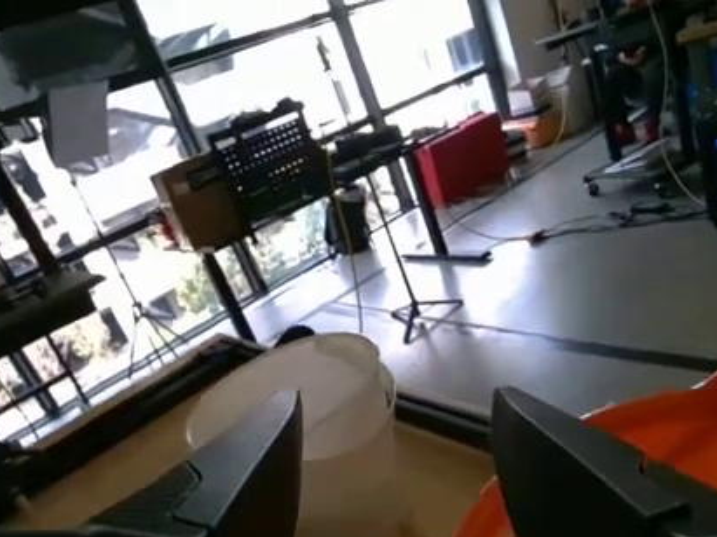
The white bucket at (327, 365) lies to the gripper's left.
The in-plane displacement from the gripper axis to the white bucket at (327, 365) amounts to 1.3 inches to the left and 5.8 inches down.
